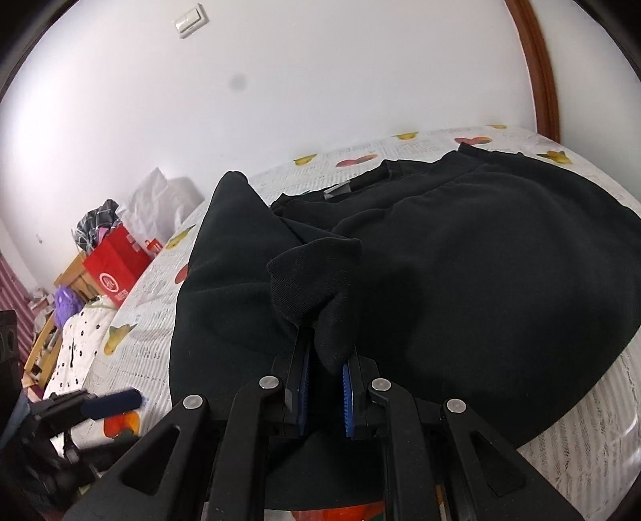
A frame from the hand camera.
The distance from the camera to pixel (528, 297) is 113 mm.
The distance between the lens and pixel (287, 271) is 107 mm.
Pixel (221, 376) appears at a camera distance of 116 mm.
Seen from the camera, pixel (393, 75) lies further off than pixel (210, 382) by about 295 mm.
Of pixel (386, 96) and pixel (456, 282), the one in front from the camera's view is pixel (456, 282).
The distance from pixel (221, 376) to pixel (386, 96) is 598 mm.
